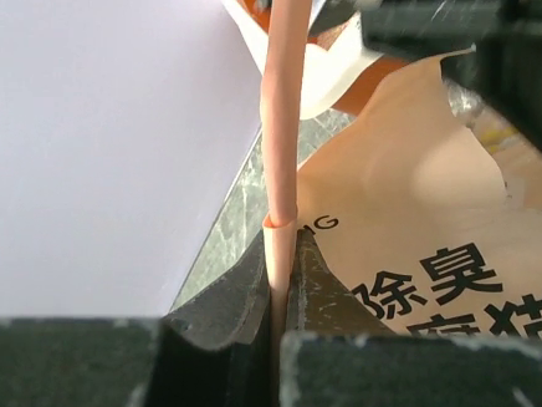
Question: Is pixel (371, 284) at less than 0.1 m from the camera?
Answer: No

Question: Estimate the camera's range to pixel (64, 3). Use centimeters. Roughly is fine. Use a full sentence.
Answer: Pixel (64, 3) sits 59 cm from the camera.

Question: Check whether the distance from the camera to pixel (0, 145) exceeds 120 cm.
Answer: No

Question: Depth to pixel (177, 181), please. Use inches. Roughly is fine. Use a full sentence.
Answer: Pixel (177, 181) has a depth from the camera of 28 in.

